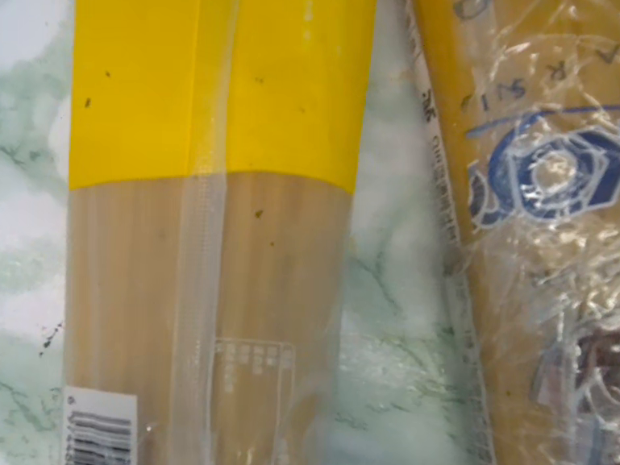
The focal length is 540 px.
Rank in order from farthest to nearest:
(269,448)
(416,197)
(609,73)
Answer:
(416,197) > (609,73) > (269,448)

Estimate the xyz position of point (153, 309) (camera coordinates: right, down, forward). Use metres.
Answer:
(-0.035, 0.016, 0.118)

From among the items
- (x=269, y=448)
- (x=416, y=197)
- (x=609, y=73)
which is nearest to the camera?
(x=269, y=448)

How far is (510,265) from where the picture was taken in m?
0.137

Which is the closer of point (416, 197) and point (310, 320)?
point (310, 320)

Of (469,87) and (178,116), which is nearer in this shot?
(178,116)

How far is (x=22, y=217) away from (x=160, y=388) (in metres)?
0.080

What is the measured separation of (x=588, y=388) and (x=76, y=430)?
11.6cm

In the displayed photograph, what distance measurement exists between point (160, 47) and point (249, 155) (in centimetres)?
3.5

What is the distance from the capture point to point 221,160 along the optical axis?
121mm

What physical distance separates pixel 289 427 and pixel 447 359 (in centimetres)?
5.9

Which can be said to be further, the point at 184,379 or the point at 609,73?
the point at 609,73

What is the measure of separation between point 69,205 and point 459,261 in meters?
0.100

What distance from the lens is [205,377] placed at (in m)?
0.112

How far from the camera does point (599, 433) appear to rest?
0.125 m

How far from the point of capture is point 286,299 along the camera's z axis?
0.118 metres

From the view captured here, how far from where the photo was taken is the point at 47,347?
0.499 feet

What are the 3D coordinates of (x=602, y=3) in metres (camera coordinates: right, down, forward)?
(0.060, -0.045, 0.135)

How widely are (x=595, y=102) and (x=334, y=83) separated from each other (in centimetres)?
5.5

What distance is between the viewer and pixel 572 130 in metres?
0.134

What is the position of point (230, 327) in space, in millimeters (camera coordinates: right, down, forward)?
(-17, 19, 114)

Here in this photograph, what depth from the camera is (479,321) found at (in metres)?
0.142

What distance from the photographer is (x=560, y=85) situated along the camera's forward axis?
0.135 metres
